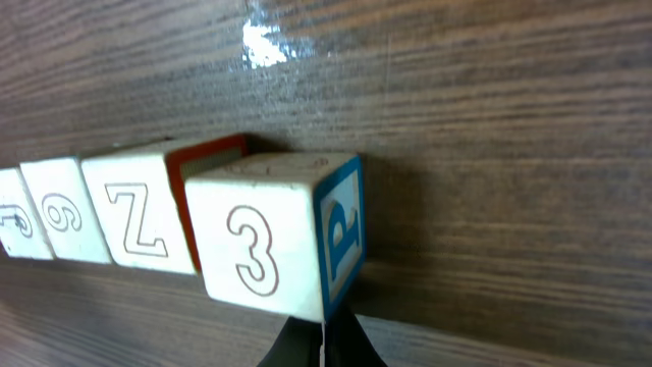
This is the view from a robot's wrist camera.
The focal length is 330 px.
Operator: Guess how far the cream cube seen at (53, 174) is from the lens. (in millimeters) Digits only.
Robot: 87
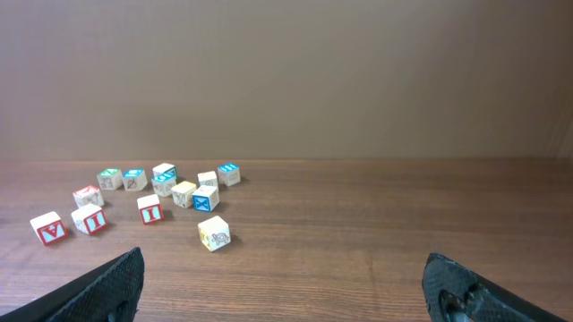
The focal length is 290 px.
Operator: Guess how far the cream cube seen at (183, 190) is from the lens. (in millimeters) Digits only.
Robot: 468
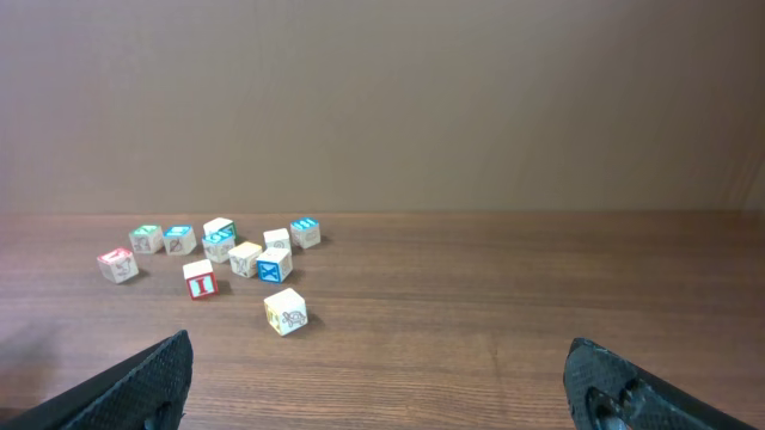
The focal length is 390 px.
Operator: Guess how far the cream cube seen at (245, 252) is from the lens. (in millimeters) Digits only.
Robot: 472
